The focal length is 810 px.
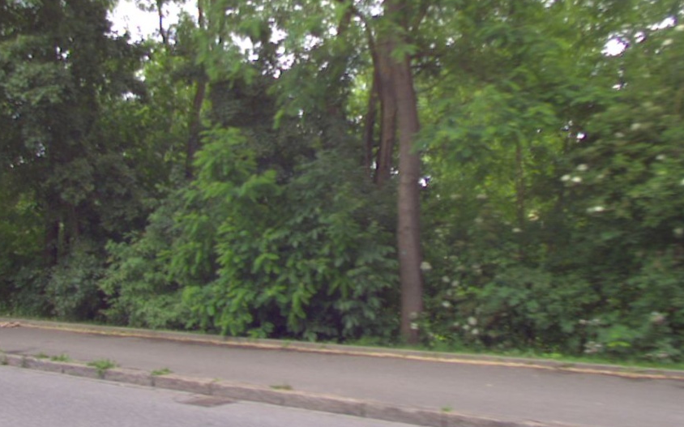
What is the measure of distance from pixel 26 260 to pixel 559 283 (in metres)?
11.7

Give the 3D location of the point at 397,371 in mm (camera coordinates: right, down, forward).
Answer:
(602, 1732, 9223)

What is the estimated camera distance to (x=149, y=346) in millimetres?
11949

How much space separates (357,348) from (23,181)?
28.2 feet

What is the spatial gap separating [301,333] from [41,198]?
8.62 meters

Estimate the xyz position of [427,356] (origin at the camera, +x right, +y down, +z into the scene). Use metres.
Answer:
(1.01, 1.70, 10.07)

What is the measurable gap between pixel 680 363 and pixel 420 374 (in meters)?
2.91

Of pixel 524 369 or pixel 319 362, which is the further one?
pixel 319 362

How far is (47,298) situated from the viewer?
16.5 m

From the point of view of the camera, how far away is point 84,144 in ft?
45.9

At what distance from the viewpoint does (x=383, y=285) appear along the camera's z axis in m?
11.1

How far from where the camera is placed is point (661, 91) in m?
9.88

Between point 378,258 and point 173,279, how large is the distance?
14.5 feet

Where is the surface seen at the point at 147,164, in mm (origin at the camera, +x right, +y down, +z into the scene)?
(-4262, -1039, 17317)

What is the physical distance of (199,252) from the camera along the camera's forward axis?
41.8 ft

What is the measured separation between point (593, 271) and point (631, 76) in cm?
244

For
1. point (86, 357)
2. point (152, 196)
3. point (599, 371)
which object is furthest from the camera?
point (152, 196)

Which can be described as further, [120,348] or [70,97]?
[70,97]

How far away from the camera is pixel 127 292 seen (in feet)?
48.9

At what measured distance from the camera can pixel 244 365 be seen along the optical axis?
9868 millimetres

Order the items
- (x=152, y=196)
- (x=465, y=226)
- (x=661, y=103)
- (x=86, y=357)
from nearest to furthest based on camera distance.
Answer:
(x=86, y=357)
(x=661, y=103)
(x=465, y=226)
(x=152, y=196)

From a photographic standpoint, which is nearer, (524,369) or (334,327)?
(524,369)

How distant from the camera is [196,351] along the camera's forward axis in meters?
11.2
